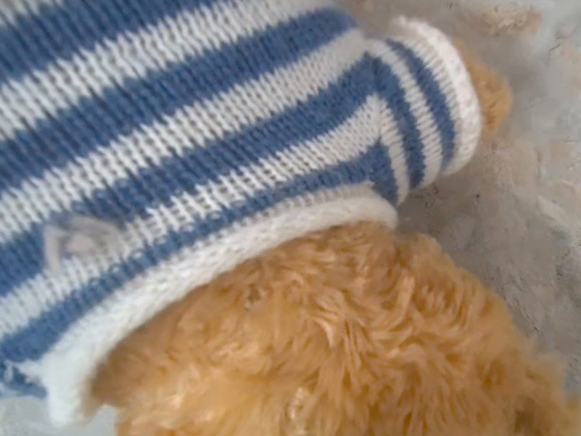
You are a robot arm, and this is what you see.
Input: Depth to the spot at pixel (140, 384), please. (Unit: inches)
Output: 4.5 inches
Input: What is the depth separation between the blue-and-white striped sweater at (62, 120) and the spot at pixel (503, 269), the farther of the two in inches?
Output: 3.6 inches
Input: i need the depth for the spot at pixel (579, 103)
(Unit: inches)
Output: 7.6 inches
